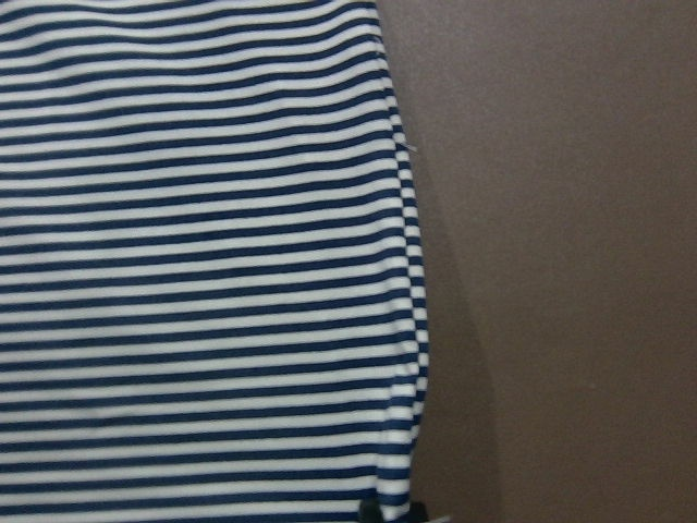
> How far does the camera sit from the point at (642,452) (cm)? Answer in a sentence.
The z-distance from the camera to the point at (642,452) is 15.7 cm.
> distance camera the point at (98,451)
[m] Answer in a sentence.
Looking through the camera, the point at (98,451) is about 0.160 m away.
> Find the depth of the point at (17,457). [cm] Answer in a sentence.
The point at (17,457) appears at a camera distance of 16.1 cm.
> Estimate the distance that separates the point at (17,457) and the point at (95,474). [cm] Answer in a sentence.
Taking depth into account, the point at (17,457) and the point at (95,474) are 2.7 cm apart.
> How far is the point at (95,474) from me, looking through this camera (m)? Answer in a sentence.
In this image, the depth of the point at (95,474) is roughly 0.158 m.
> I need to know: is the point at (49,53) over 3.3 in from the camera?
Yes.
